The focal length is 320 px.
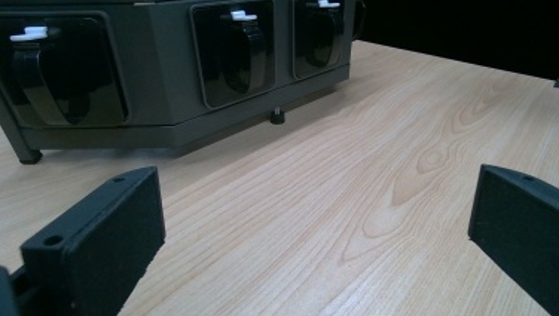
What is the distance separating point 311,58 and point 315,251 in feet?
0.673

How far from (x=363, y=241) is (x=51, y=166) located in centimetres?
25.2

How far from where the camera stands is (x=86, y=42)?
20.4 cm

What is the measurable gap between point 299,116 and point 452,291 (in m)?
0.231

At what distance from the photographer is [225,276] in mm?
176

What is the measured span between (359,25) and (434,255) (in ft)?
0.989

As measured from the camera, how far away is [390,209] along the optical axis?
0.740ft

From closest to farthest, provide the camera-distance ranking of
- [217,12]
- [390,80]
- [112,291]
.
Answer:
[112,291] → [217,12] → [390,80]

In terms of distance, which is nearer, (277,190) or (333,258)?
(333,258)

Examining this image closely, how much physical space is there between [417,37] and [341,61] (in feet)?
1.664

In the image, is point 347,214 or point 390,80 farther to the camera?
point 390,80

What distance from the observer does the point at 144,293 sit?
166 mm

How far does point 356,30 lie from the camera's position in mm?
394

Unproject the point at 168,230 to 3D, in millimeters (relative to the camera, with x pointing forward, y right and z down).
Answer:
(204, -70, 46)

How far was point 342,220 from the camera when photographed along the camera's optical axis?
216 mm

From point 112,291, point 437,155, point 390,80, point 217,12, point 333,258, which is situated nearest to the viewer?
point 112,291

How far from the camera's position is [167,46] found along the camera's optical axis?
0.219 meters

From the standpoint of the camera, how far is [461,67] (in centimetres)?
54.0

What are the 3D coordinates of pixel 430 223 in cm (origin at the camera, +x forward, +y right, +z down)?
(21.5, 10.1, 4.4)

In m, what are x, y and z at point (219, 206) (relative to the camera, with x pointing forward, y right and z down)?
(0.225, -0.042, 0.034)

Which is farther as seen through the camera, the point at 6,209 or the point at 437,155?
the point at 437,155

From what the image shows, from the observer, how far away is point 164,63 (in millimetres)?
221

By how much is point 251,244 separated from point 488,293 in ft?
0.433
